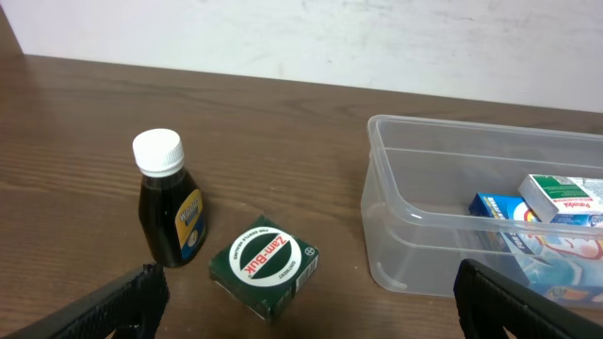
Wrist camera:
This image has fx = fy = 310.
With y measured upward from the image's bottom edge, which of the bottle near <171, 202> or the white cap near <155, 144> comes first when sorting by y ascending?
the bottle
Would a photo of the white cap near <155, 144> taken from the same distance as one of the green Zam-Buk box near <262, 267> show it larger?
no
In top-left-origin pixel coordinates, would checking whether the y of the white cap near <155, 144> exceeds the y of the bottle near <171, 202> return true?
no
Which of the green Zam-Buk box near <262, 267> or the white cap near <155, 144> would be the wrong answer to 'which is bigger in real life?'
the white cap
